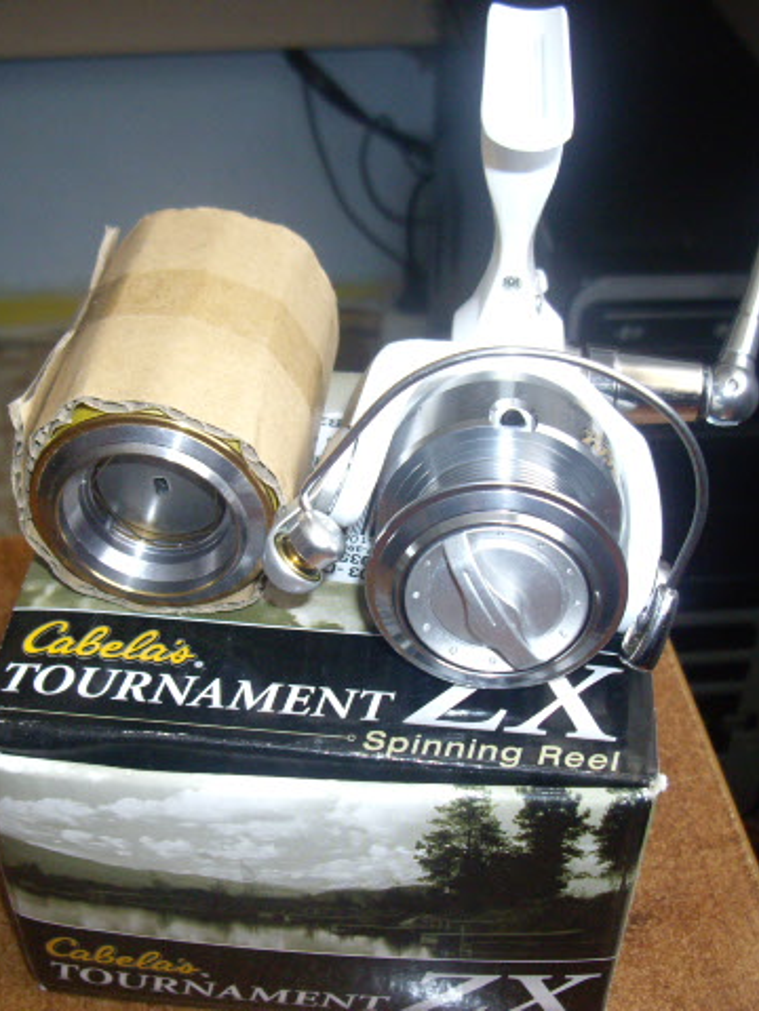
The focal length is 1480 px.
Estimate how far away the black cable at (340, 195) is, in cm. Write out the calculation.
Opposite edges: (304, 82), (405, 274)
Actual size ≈ 19.8 cm
Size in the image = √((405 − 304)² + (274 − 82)²) = 217 px
Distance = focal length × actual size ÷ size in the image = 1480 × 19.8 ÷ 217 = 135.0 cm
